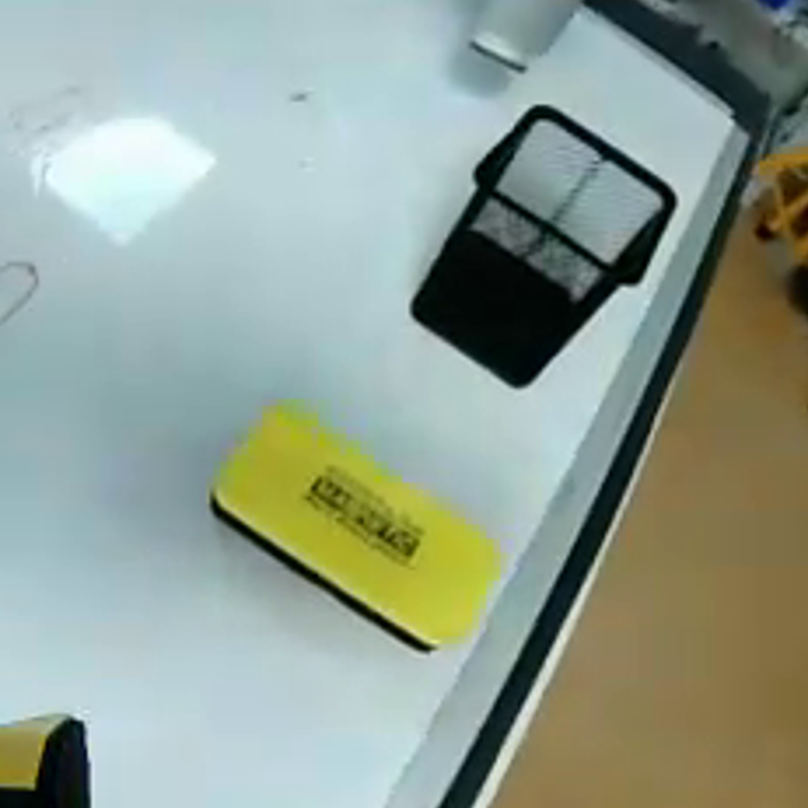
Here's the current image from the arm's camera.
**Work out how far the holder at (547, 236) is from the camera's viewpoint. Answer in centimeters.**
approximately 28.5 cm

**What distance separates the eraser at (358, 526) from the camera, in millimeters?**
approximately 269 mm

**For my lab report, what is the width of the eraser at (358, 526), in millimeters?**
approximately 50 mm

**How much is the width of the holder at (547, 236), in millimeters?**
approximately 70 mm

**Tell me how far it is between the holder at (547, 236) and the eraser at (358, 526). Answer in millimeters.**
approximately 134 mm

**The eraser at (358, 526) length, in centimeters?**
approximately 11.1 cm

